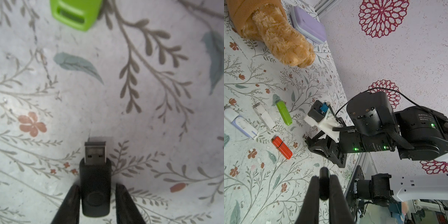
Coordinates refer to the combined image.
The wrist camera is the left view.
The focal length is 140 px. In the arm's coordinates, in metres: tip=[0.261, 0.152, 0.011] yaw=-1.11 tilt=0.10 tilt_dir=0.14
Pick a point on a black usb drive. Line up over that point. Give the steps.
Black usb drive: pixel (95, 180)
Going straight down, the gripper lands at: (98, 194)
Gap right in the image: about -0.002 m
Gap up in the image: about 0.017 m
Image right, in the arm's axes = (cos(yaw), sin(yaw)) = (cos(-1.11), sin(-1.11)) = (0.445, -0.896)
Image up, in the arm's axes = (-sin(yaw), cos(yaw)) = (0.896, 0.445)
Move = gap right * image right + gap up * image up = -0.002 * (0.445, -0.896) + 0.017 * (0.896, 0.445) = (0.014, 0.009) m
Goal = tip + move = (0.261, 0.152) + (0.014, 0.009) = (0.275, 0.161) m
Distance to move = sqrt(0.014^2 + 0.009^2) = 0.017 m
Lined up to begin with (within 0.02 m)? 0.017 < 0.02, so yes
